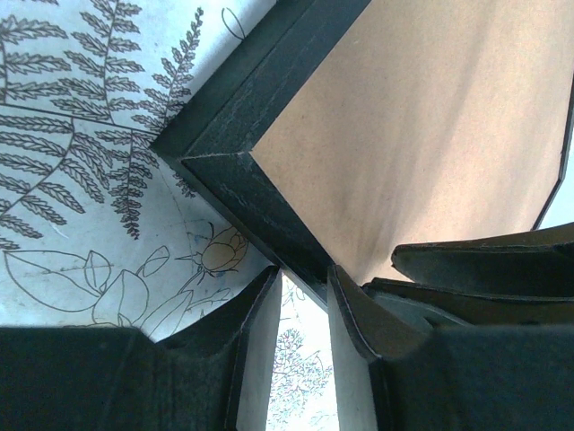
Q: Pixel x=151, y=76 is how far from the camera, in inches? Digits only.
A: 3.7
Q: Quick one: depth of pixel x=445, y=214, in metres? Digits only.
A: 0.230
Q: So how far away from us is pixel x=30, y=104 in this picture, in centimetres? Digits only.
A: 8.0
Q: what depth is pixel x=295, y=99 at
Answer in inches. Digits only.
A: 4.6
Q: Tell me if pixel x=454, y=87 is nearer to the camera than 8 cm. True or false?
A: false
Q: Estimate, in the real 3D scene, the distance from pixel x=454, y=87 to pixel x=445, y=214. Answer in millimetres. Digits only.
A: 78
